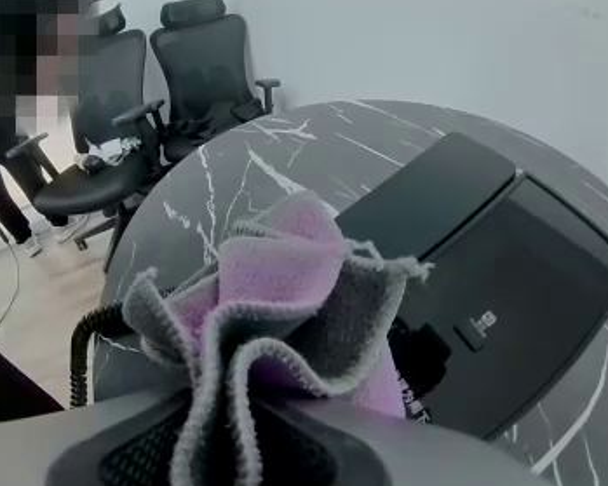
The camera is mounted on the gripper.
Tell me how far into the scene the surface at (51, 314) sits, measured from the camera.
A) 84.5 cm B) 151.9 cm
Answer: A)
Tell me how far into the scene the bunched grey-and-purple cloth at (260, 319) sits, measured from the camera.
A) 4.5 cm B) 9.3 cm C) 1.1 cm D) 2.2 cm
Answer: B)
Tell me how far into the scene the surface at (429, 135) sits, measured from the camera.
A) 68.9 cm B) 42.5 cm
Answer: B)
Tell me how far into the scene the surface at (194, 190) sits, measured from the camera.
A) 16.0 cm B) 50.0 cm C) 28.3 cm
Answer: C)
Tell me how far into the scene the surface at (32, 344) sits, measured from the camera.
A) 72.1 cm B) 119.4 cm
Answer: A)
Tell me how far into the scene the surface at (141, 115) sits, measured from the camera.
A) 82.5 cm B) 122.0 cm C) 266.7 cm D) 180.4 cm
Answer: A)
